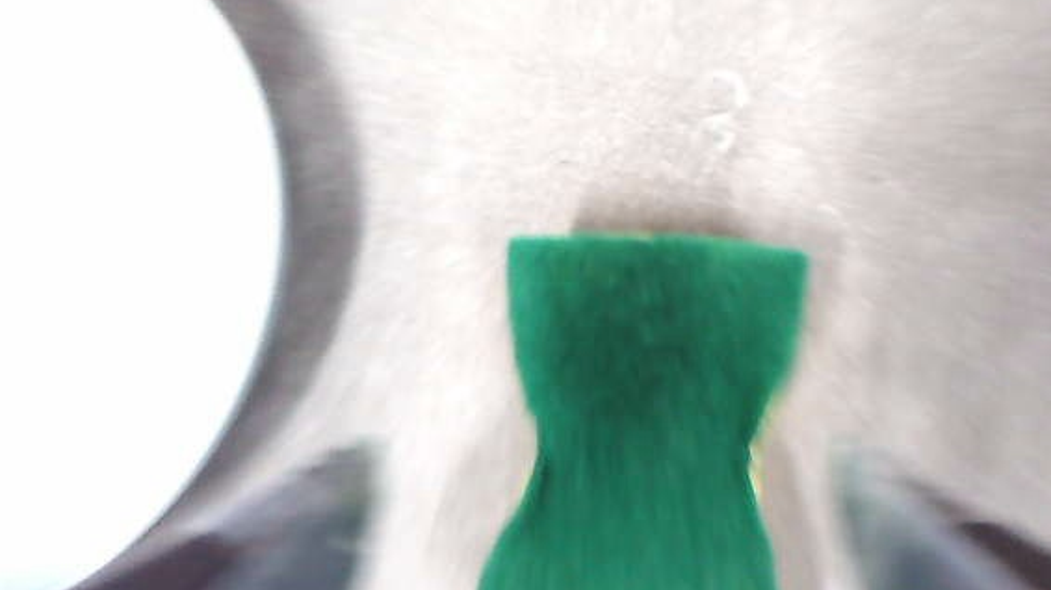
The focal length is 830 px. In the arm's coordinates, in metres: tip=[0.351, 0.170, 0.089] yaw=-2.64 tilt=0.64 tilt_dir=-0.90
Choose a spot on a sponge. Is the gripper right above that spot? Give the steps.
Sponge: at (648, 474)
Where the gripper would land: (631, 470)
Offset right in the picture: about 0.003 m
Offset up in the picture: about -0.001 m
Picture right, in the arm's axes = (cos(yaw), sin(yaw)) = (cos(-2.64), sin(-2.64)) = (-0.877, -0.481)
Picture up, in the arm's axes = (-sin(yaw), cos(yaw)) = (0.481, -0.877)
Move = offset right * picture right + offset up * picture up = 0.003 * (-0.877, -0.481) + (-0.001) * (0.481, -0.877) = (-0.003, -0.001) m
Target = tip + move = (0.351, 0.170) + (-0.003, -0.001) = (0.348, 0.169) m
Length of the move = sqrt((-0.003)^2 + (-0.001)^2) = 0.003 m
Lined up (within 0.02 m)? 0.003 < 0.02, so yes
